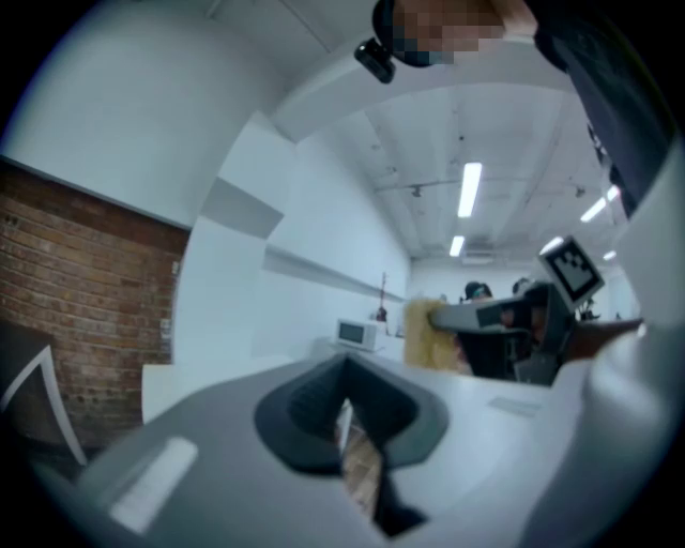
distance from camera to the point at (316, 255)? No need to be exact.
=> 134 cm
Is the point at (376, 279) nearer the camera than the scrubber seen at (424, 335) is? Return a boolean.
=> False
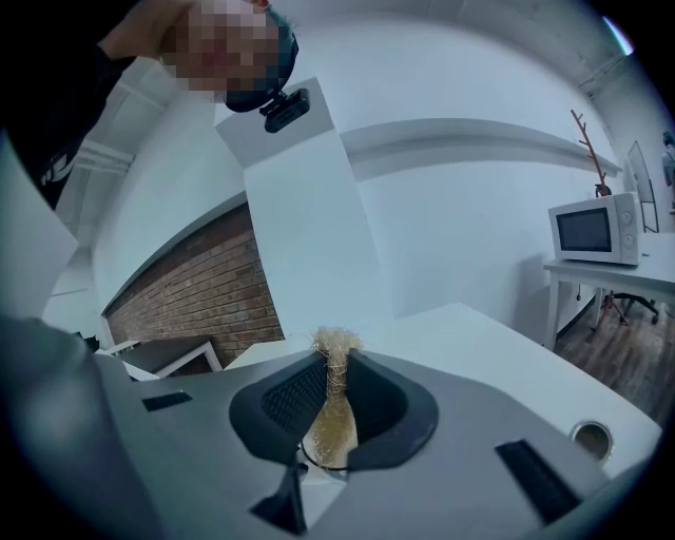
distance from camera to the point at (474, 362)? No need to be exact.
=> 22 cm
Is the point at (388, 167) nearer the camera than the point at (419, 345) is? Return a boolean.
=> False
